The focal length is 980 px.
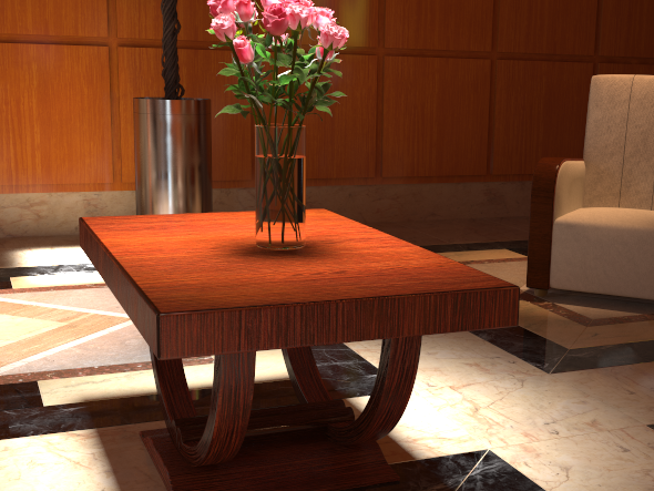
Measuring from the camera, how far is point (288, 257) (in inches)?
87.9

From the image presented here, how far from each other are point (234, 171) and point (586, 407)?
3.46 m

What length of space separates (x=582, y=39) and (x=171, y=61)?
2940 millimetres

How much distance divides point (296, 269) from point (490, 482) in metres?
0.71

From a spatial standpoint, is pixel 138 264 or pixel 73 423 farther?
pixel 73 423

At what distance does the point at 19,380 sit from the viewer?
307cm

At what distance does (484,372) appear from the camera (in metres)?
3.15

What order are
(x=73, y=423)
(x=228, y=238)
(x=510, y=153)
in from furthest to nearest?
(x=510, y=153) > (x=73, y=423) > (x=228, y=238)

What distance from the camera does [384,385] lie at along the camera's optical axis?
209 centimetres

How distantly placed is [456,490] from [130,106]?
3.90 metres

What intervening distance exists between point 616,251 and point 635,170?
514 mm

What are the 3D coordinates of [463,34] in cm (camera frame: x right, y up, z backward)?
(87, 134, -625)

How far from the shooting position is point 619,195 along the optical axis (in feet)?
14.3

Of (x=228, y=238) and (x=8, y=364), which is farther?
(x=8, y=364)

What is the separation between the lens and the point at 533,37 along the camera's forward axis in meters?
6.43

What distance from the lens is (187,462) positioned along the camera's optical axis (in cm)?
227

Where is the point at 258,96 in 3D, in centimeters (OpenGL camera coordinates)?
(-15, 33, -223)

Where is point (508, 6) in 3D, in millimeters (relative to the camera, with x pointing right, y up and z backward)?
(1174, 1550, -6325)

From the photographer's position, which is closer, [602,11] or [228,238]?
[228,238]

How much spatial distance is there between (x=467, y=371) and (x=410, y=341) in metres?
1.16

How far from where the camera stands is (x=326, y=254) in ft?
7.48

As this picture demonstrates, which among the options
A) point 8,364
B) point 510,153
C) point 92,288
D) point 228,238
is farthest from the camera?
point 510,153

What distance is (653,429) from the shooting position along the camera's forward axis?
2644 mm
